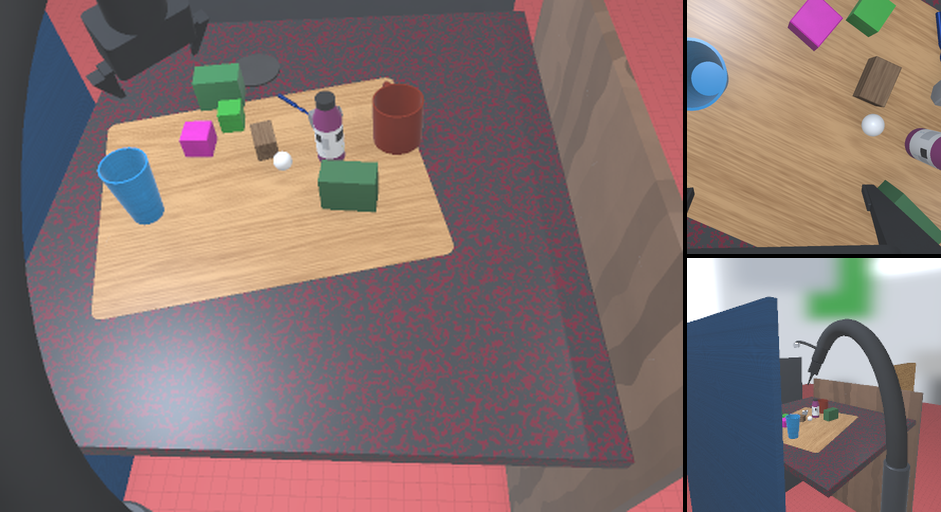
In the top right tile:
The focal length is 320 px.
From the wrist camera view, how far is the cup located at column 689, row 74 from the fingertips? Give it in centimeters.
About 27.8cm from the cup located at column 689, row 74.
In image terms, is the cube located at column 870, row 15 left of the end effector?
No
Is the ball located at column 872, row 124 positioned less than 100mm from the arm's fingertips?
No
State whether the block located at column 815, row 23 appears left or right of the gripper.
That's right.
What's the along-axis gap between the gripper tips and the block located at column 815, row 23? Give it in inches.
10.1in.
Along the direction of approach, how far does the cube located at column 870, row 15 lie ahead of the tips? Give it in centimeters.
Something like 26.7cm.
